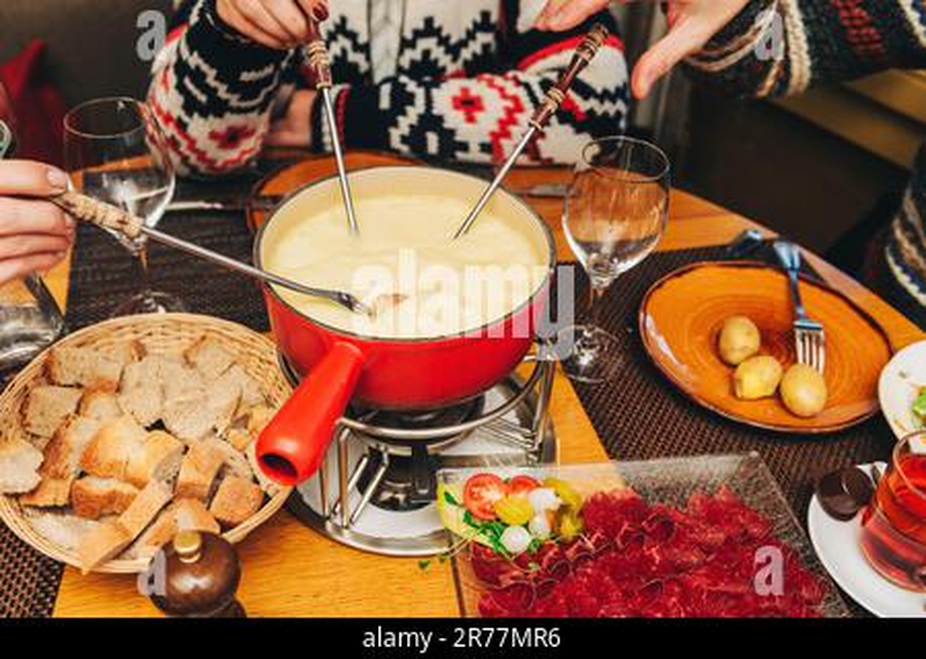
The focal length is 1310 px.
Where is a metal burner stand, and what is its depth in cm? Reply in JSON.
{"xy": [435, 441], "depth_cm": 102.0}
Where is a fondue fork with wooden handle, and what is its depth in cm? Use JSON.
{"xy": [138, 229], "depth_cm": 90.2}
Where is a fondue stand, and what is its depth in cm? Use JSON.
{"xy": [410, 460], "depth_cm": 102.1}
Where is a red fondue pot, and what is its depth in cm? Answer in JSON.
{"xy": [383, 357], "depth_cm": 86.2}
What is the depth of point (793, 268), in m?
1.252
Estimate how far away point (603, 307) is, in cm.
121.1
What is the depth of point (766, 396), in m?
1.109
